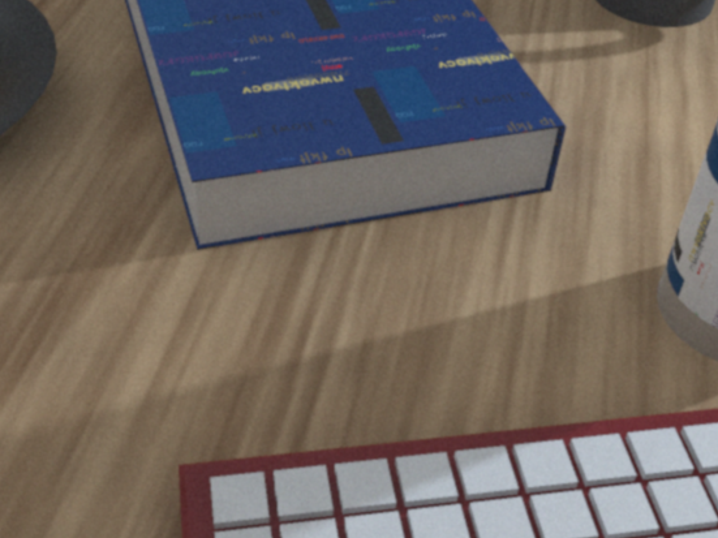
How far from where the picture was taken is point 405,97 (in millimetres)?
429

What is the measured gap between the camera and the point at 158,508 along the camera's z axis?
0.321m

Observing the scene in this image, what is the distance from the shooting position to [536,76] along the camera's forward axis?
509 mm

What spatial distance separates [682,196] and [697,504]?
0.173m

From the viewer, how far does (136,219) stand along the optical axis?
41.8 centimetres

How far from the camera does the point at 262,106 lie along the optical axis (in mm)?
419

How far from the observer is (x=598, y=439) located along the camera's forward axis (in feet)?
1.078

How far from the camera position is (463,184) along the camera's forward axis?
0.429 meters

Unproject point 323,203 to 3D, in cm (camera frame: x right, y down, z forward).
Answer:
(-1.4, -2.6, 41.3)

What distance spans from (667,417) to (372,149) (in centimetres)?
14.9

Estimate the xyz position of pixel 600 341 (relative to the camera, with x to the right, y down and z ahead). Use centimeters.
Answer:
(8.9, 2.7, 38.3)

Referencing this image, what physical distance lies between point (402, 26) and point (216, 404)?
206 millimetres

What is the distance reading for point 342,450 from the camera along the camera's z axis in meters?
0.324

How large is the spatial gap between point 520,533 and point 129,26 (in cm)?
33.9

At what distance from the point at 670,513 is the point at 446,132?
17.4 centimetres

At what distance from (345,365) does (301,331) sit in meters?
0.023

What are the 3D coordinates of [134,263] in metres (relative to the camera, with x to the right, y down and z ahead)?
(-0.087, -0.002, 0.399)

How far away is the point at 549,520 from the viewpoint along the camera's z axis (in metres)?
0.306
